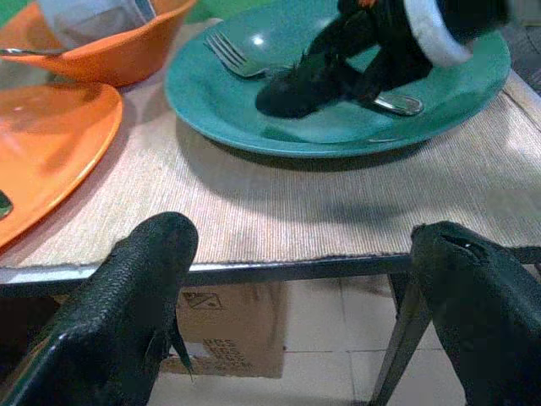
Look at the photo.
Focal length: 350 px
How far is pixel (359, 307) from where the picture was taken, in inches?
31.6
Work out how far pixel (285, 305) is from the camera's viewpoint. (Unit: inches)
31.3
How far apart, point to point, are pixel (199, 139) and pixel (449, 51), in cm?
15.0
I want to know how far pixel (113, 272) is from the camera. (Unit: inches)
2.6
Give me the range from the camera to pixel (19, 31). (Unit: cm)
28.6
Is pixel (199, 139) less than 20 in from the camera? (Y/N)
Y.
